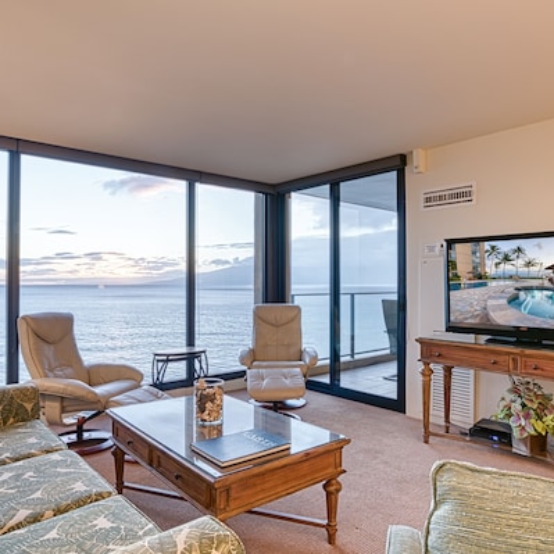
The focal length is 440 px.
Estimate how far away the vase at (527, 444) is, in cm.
287.9
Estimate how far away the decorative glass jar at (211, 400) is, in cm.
219.3
